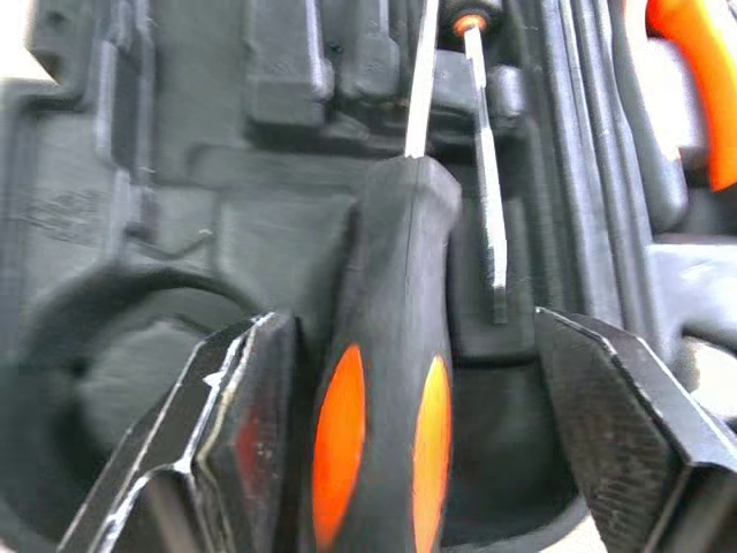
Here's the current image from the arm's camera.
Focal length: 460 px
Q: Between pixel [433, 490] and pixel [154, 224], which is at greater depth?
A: pixel [154, 224]
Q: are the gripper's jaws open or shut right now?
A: the jaws are open.
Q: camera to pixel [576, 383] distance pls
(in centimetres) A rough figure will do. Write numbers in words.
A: eight centimetres
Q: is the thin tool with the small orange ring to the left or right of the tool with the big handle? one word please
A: right
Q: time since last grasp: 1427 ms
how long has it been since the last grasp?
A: it's been 1427 ms since the last grasp.
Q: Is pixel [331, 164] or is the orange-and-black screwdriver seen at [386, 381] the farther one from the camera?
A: pixel [331, 164]
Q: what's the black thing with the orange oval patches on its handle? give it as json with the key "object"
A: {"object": "screwdriver"}
